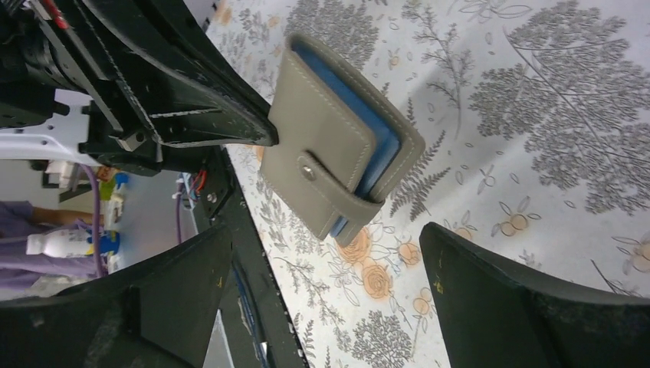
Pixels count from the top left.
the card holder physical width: 8.0 centimeters
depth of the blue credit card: 15.2 centimeters
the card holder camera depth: 15.7 centimeters
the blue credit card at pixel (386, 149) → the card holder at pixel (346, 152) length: 1.9 centimeters
